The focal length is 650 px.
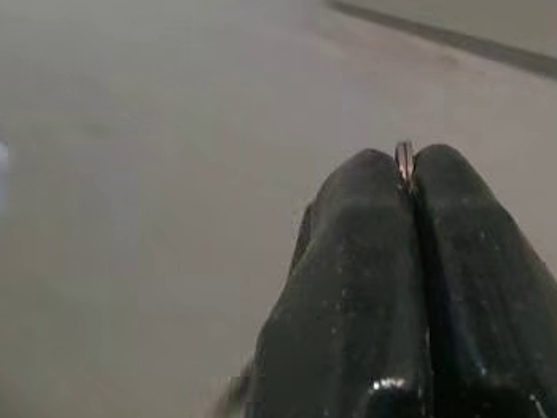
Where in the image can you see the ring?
(403, 159)

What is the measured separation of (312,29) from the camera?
0.428 metres

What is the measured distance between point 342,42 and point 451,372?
381mm

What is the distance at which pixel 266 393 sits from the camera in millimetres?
60

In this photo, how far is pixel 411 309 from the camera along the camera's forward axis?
6.3 cm

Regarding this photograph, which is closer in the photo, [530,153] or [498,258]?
[498,258]

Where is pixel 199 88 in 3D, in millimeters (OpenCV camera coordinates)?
(-60, -93, 492)

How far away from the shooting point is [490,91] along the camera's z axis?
37.7 centimetres

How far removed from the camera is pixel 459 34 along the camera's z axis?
1.235ft

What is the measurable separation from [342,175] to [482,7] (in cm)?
31.9

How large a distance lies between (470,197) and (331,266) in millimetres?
22

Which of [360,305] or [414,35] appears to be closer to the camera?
[360,305]

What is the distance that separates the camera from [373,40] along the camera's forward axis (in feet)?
1.338

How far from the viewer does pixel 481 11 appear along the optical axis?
1.194 feet

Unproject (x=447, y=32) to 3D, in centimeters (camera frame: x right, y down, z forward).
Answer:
(10.5, -10.9, 38.0)

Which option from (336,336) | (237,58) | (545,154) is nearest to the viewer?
(336,336)

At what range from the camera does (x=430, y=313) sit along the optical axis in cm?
6.6

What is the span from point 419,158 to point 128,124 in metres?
0.475
